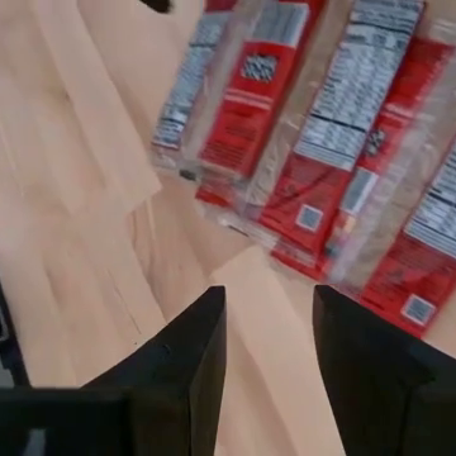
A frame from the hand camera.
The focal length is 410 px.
measured fingertip distance to the bags at (365, 127): 6 inches
